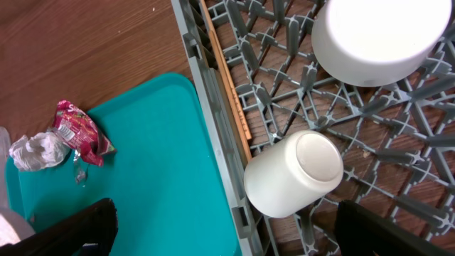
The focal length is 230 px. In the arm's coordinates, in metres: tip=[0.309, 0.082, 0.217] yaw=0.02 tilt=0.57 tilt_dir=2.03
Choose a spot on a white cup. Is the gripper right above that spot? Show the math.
White cup: pixel (295, 174)
Spot straight below the gripper: (260, 176)
Gap right in the picture ≈ 0.030 m
Gap up in the picture ≈ 0.004 m
Picture right, in the arm's axes = (cos(yaw), sin(yaw)) = (cos(0.02), sin(0.02)) = (1.000, 0.020)
Picture up, in the arm's axes = (-sin(yaw), cos(yaw)) = (-0.020, 1.000)
Move = gap right × picture right + gap up × picture up = 0.030 × (1.000, 0.020) + 0.004 × (-0.020, 1.000) = (0.030, 0.005) m
Target = tip + move = (0.309, 0.082) + (0.030, 0.005) = (0.339, 0.087) m
Distance to move = √(0.030² + 0.005²) = 0.030 m
Lined up (within 0.02 m)? 0.030 ≥ 0.02, so no
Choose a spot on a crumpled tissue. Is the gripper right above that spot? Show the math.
Crumpled tissue: pixel (35, 151)
Spot straight below the gripper: (260, 176)
Gap right in the picture ≈ -0.382 m
Gap up in the picture ≈ 0.016 m
Picture right, in the arm's axes = (cos(yaw), sin(yaw)) = (cos(0.02), sin(0.02)) = (1.000, 0.020)
Picture up, in the arm's axes = (-sin(yaw), cos(yaw)) = (-0.020, 1.000)
Move = gap right × picture right + gap up × picture up = -0.382 × (1.000, 0.020) + 0.016 × (-0.020, 1.000) = (-0.382, 0.008) m
Target = tip + move = (0.309, 0.082) + (-0.382, 0.008) = (-0.073, 0.090) m
Distance to move = √((-0.382)² + 0.008²) = 0.382 m
Lined up (within 0.02 m)? 0.382 ≥ 0.02, so no
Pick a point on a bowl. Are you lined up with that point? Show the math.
Bowl: pixel (372, 39)
Spot straight below the gripper: (260, 176)
Gap right in the picture ≈ 0.099 m
Gap up in the picture ≈ 0.123 m
Picture right, in the arm's axes = (cos(yaw), sin(yaw)) = (cos(0.02), sin(0.02)) = (1.000, 0.020)
Picture up, in the arm's axes = (-sin(yaw), cos(yaw)) = (-0.020, 1.000)
Move = gap right × picture right + gap up × picture up = 0.099 × (1.000, 0.020) + 0.123 × (-0.020, 1.000) = (0.097, 0.125) m
Target = tip + move = (0.309, 0.082) + (0.097, 0.125) = (0.406, 0.207) m
Distance to move = √(0.097² + 0.125²) = 0.158 m
Lined up (within 0.02 m)? 0.158 ≥ 0.02, so no
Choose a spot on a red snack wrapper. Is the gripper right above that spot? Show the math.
Red snack wrapper: pixel (78, 131)
Spot straight below the gripper: (260, 176)
Gap right in the picture ≈ -0.307 m
Gap up in the picture ≈ 0.048 m
Picture right, in the arm's axes = (cos(yaw), sin(yaw)) = (cos(0.02), sin(0.02)) = (1.000, 0.020)
Picture up, in the arm's axes = (-sin(yaw), cos(yaw)) = (-0.020, 1.000)
Move = gap right × picture right + gap up × picture up = -0.307 × (1.000, 0.020) + 0.048 × (-0.020, 1.000) = (-0.308, 0.042) m
Target = tip + move = (0.309, 0.082) + (-0.308, 0.042) = (0.001, 0.124) m
Distance to move = √((-0.308)² + 0.042²) = 0.311 m
Lined up (within 0.02 m)? 0.311 ≥ 0.02, so no
